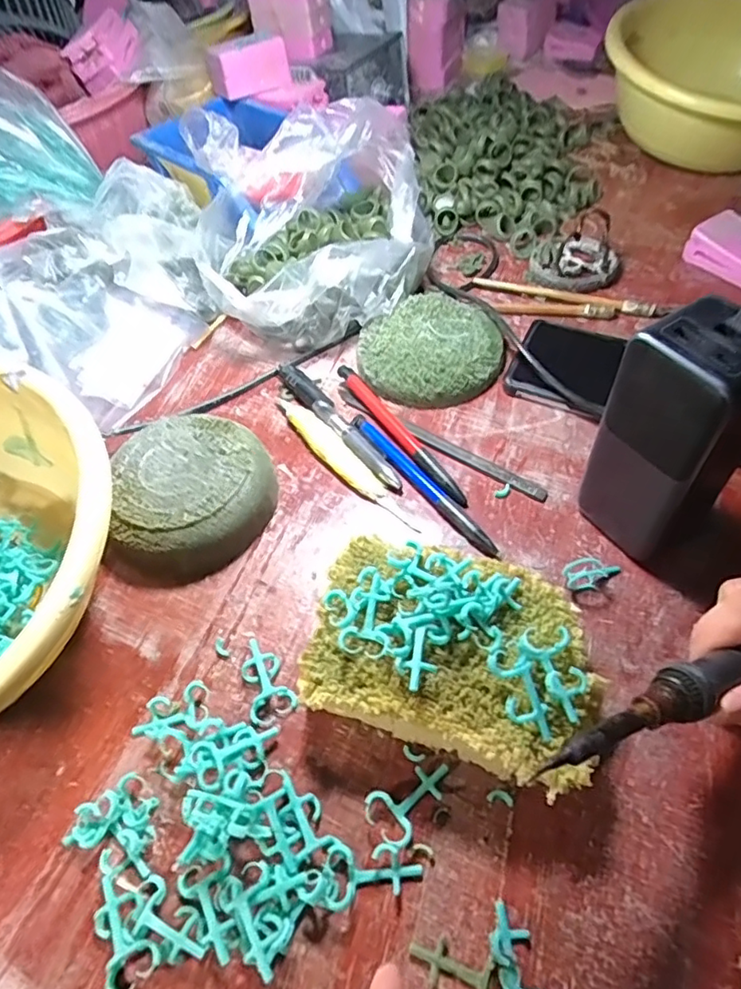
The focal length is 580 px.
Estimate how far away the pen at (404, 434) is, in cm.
39.5
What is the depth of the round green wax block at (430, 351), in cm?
43.5
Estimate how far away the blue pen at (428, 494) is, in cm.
37.2
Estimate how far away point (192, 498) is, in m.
0.344
